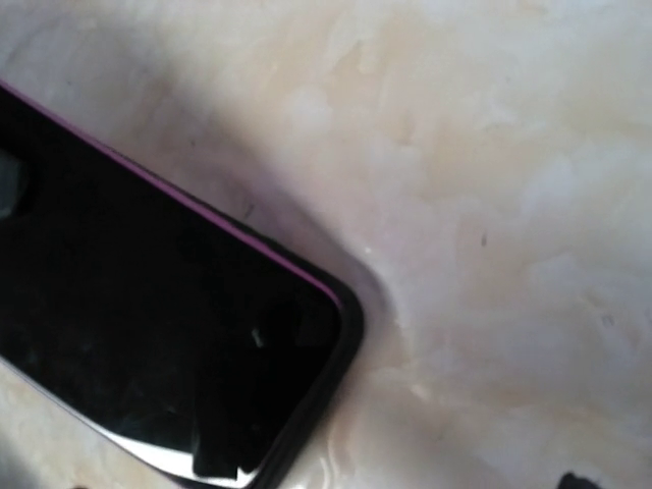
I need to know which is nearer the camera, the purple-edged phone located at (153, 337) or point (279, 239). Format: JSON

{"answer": "purple-edged phone located at (153, 337)"}

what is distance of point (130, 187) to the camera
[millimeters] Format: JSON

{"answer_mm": 138}

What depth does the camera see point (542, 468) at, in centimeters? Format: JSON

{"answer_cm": 11.6}

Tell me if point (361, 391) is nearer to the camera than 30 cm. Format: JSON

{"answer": true}

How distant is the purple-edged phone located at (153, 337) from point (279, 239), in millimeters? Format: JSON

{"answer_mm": 47}

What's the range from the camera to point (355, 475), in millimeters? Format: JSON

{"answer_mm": 135}

